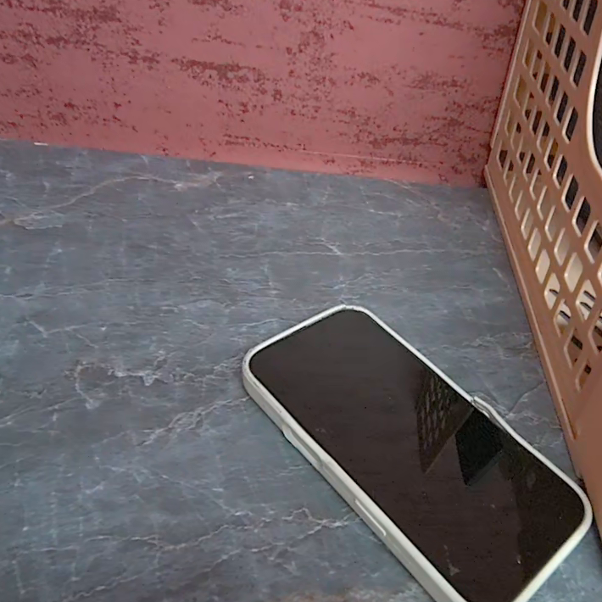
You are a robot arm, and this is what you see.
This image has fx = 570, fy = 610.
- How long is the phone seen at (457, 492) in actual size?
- I'd guess 151 mm.
